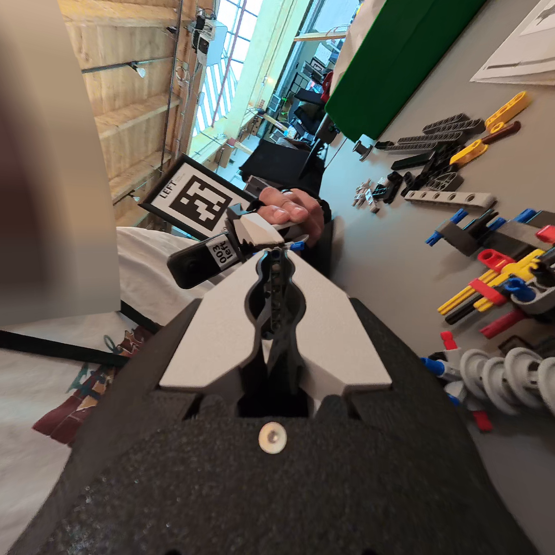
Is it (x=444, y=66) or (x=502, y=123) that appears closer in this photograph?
(x=502, y=123)

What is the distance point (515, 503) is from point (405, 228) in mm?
178

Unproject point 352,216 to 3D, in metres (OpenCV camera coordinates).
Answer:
(0.106, -0.086, 0.330)

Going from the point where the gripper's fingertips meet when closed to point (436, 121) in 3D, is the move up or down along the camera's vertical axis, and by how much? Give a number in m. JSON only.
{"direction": "up", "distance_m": 0.151}

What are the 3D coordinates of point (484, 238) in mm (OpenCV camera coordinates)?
(112, -21, 126)

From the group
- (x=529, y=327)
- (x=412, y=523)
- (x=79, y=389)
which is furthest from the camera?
(x=79, y=389)

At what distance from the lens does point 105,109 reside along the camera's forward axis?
346.9cm

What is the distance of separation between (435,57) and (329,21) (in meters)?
5.867

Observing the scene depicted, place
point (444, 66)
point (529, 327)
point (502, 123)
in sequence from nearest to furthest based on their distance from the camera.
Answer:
point (529, 327)
point (502, 123)
point (444, 66)

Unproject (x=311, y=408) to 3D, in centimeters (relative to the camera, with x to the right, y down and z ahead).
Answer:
(2.6, 10.1, 17.9)

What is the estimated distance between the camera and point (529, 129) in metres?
0.143

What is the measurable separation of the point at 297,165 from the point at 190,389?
1.527 m

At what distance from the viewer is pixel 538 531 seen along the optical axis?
0.239 feet

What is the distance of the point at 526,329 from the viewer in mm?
99

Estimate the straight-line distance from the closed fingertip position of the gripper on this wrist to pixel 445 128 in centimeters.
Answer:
20.6

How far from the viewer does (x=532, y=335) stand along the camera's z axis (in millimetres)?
96

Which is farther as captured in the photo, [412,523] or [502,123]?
[502,123]

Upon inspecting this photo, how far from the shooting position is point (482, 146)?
16.5 centimetres

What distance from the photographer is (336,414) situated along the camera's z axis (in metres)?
0.056

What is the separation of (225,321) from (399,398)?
5.8 centimetres

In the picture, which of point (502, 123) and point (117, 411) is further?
point (502, 123)

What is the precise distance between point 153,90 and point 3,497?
5667mm

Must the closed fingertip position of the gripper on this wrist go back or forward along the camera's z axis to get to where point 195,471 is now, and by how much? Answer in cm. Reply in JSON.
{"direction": "back", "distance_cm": 10.7}

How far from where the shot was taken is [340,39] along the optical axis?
14.777ft

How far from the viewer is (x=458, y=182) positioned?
0.172 m

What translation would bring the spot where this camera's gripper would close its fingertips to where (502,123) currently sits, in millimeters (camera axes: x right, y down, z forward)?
(156, -91, 8)

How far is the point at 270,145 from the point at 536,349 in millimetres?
1708
